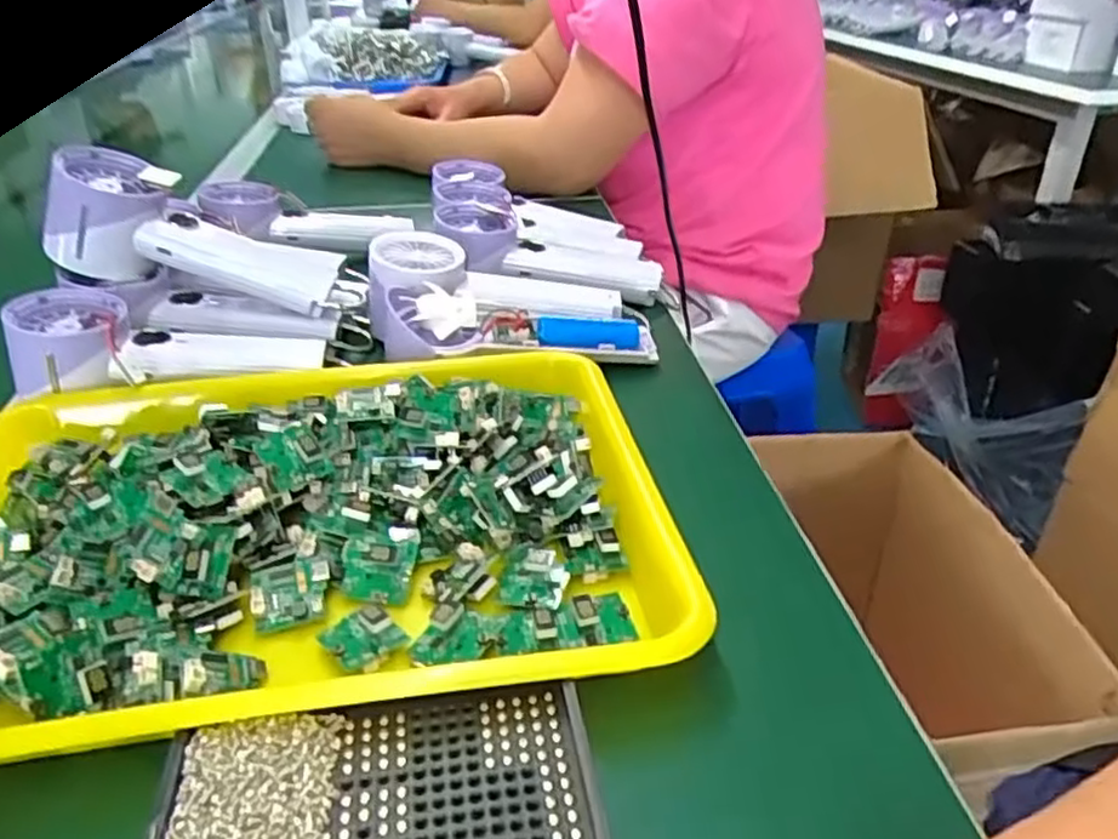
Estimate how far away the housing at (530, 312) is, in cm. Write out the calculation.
Edges: (370, 321), (643, 323)
Actual size ≈ 18.3 cm
Size in pixels = √((643 - 370)² + (323 - 321)²) = 273 px
Focal length ≈ 820 px
Distance = focal length × actual size / size in pixels = 820 × 18.3 / 273 = 55.0 cm
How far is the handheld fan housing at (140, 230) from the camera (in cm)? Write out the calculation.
Edges: (46, 203), (344, 259)
Actual size ≈ 19.3 cm
Size in pixels = √((344 - 46)² + (259 - 203)²) = 303 px
Distance = focal length × actual size / size in pixels = 820 × 19.3 / 303 = 52.2 cm
